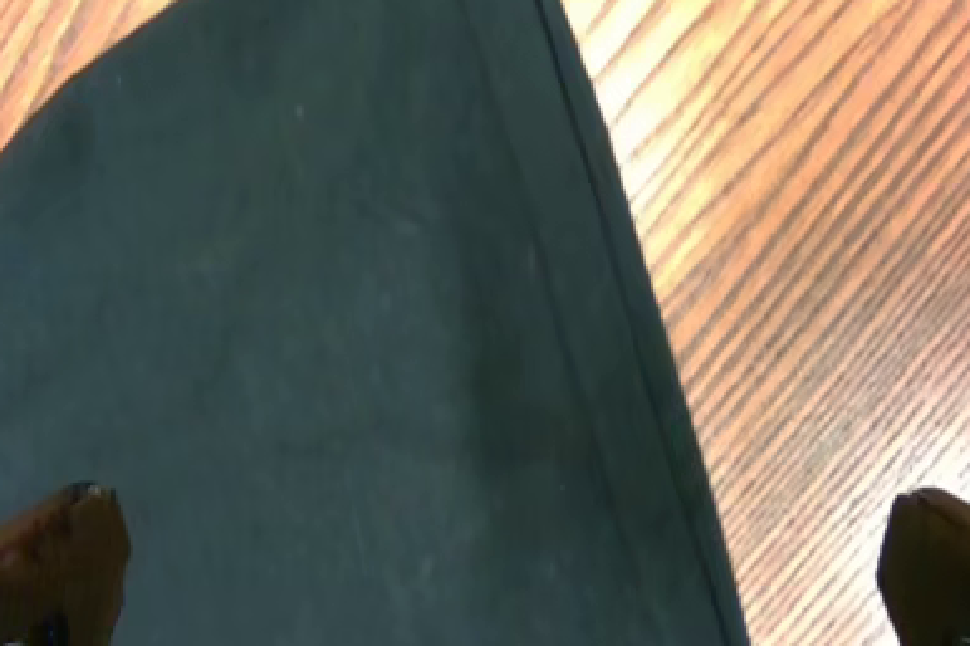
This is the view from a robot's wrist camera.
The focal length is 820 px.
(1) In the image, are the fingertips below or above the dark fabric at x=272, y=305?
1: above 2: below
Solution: 2
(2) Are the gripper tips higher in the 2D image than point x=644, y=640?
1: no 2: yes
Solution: 2
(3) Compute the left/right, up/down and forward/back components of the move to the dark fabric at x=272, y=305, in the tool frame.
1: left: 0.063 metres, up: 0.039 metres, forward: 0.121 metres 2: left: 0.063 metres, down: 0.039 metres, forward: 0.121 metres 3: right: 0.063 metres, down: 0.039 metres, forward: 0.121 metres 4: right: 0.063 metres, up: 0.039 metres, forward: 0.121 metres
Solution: 2
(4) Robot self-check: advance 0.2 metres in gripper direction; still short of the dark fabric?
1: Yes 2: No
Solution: 2
